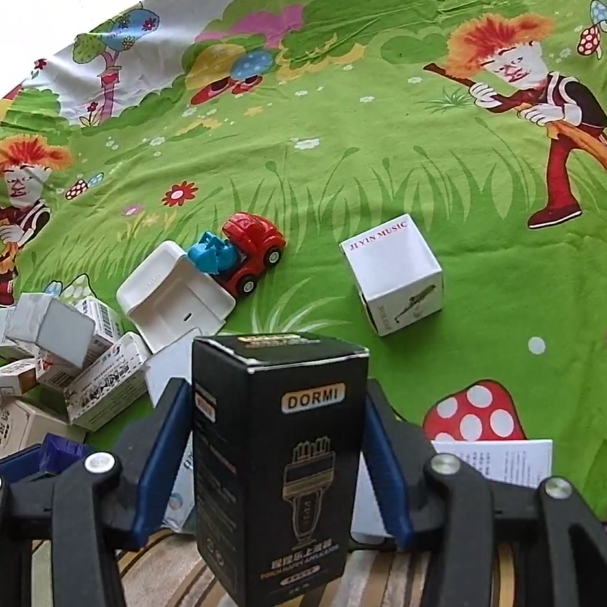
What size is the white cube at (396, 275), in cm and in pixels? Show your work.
Real size ~ 5.4 cm
Edges: (375, 227), (417, 320)
Size in pixels = sqrt((417 - 375)**2 + (320 - 227)**2) = 102 px
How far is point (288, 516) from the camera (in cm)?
9.2
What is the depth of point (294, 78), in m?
0.399
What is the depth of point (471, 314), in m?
0.199
